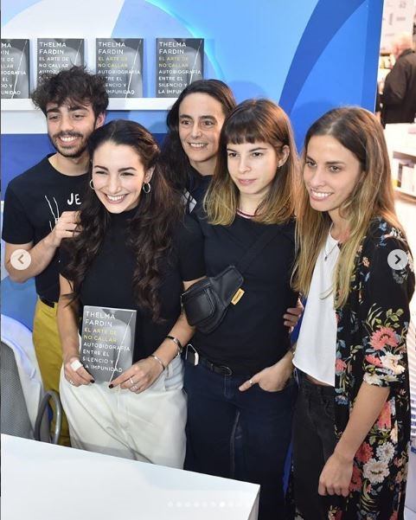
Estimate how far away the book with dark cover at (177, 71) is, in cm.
226.2
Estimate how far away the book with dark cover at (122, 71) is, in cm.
226.8
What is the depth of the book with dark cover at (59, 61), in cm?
224.8
